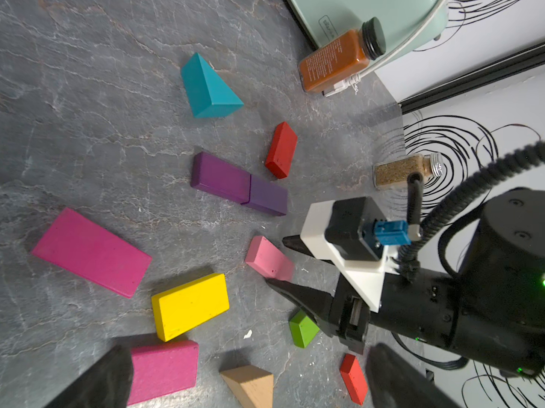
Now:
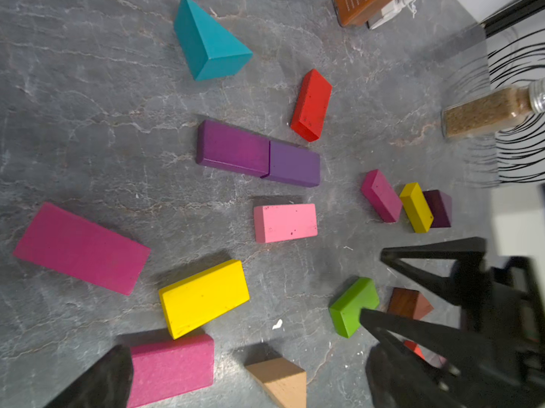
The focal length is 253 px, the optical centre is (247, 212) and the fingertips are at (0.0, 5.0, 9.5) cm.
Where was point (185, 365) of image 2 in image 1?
[173, 367]
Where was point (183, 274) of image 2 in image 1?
[174, 283]
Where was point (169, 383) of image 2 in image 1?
[159, 383]
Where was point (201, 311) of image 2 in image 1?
[189, 316]
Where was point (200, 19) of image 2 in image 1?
[206, 71]
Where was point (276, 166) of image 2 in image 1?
[255, 195]
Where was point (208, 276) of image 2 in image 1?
[197, 285]
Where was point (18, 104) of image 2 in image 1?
[45, 117]
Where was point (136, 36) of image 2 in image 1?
[150, 74]
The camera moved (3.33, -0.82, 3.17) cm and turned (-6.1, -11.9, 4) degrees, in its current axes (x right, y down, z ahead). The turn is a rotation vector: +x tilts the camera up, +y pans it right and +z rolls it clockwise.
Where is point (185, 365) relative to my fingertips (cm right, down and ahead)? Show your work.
In image 1: (173, 367)
Lens distortion: small
With the camera's turn undone = (173, 367) rotated by (6.1, 11.9, -4) degrees = (239, 330)
Parallax in x = 239 - 185 = 54 px
Pixels from centre = 239 - 247 = -8 px
Depth = (focal length * move right - pixels from centre * move ahead) / parallax = (253 * 3.33 - (-8) * 3.17) / 54 = (842.49 - (-25.36)) / 54 = 867.85 / 54 = 16.1 cm
Right of the camera ~ -4.0 cm
Down from the camera ~ 9.2 cm
Offset = (right, down, depth) - fingertips = (-4.0, 9.2, 16.1) - (0.0, 5.0, 9.5) = (-4.0, 4.2, 6.6) cm
Between the fingers? no
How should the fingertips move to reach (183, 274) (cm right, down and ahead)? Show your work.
In image 1: (174, 283)
Lens distortion: small
With the camera's turn undone = (174, 283) rotated by (6.1, 11.9, -4) degrees = (233, 256)
Parallax in x = 233 - 183 = 50 px
Pixels from centre = 233 - 247 = -14 px
Depth = (focal length * move right - pixels from centre * move ahead) / parallax = (253 * 3.33 - (-14) * 3.17) / 50 = (842.49 - (-44.38)) / 50 = 886.87 / 50 = 17.7 cm
Right of the camera ~ -4.5 cm
Down from the camera ~ 4.1 cm
Offset = (right, down, depth) - fingertips = (-4.5, 4.1, 17.7) - (0.0, 5.0, 9.5) = (-4.5, -0.9, 8.2) cm
Between the fingers? no
